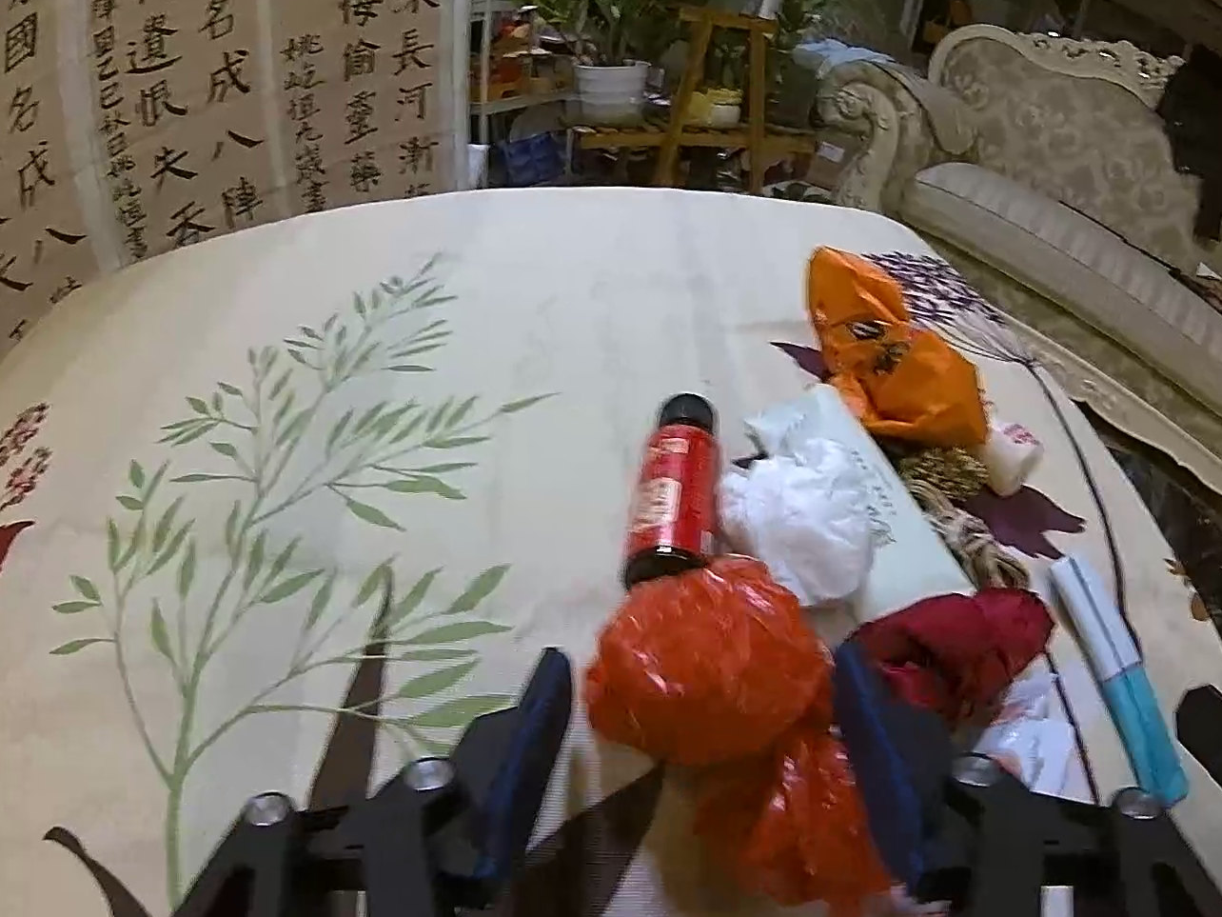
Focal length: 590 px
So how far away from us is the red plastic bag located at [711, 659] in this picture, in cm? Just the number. 9.8
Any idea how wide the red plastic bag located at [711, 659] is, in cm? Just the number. 4.6
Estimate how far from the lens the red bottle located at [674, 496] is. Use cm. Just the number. 15.2
